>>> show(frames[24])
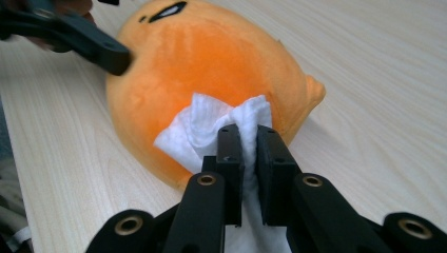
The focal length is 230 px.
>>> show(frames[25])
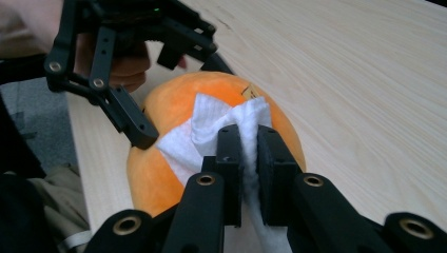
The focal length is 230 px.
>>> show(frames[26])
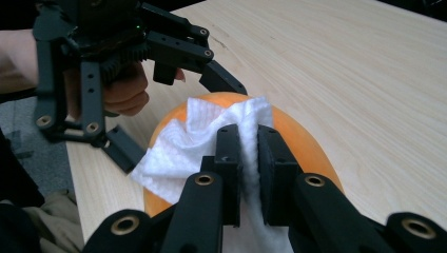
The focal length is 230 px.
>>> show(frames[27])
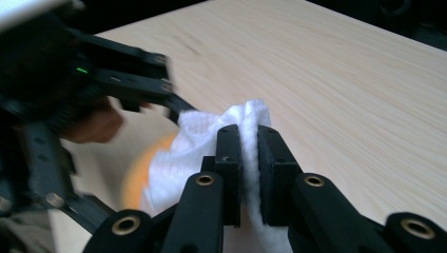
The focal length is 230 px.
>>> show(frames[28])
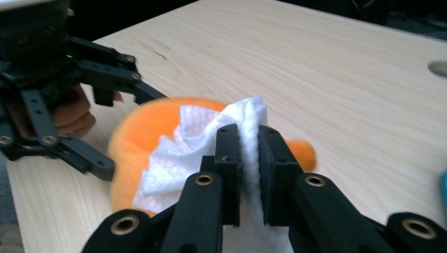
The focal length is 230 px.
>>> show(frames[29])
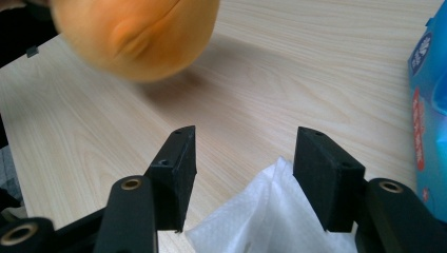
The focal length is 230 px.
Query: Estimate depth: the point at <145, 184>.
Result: Around 66 mm
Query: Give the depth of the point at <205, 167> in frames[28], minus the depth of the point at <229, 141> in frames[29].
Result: -114 mm
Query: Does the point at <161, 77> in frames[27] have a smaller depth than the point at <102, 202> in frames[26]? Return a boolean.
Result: True
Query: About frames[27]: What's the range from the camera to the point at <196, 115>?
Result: Around 133 mm
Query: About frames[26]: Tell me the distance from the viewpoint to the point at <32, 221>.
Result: Around 295 mm
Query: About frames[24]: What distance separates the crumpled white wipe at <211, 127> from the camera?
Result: Around 100 mm
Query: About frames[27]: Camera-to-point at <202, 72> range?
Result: Around 365 mm
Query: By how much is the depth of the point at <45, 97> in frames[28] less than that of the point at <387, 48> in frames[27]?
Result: 214 mm
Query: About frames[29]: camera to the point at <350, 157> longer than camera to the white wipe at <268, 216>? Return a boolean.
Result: False
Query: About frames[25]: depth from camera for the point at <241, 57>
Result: Around 328 mm
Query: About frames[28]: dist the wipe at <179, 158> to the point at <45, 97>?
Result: Around 144 mm
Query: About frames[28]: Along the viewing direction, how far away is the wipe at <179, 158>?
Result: Around 112 mm
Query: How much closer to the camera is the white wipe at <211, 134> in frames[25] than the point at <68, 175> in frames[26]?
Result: 921 mm
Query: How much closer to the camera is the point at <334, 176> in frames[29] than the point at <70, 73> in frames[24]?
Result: 183 mm
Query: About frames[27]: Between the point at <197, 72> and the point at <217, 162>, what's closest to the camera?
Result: The point at <217, 162>
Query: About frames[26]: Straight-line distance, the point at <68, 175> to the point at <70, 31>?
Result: Around 1101 mm
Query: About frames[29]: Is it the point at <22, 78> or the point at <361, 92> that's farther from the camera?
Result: The point at <22, 78>
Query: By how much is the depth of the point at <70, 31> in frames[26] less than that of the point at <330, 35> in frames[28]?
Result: 276 mm
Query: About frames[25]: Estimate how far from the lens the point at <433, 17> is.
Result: Around 369 mm
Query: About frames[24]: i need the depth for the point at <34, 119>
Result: Around 220 mm
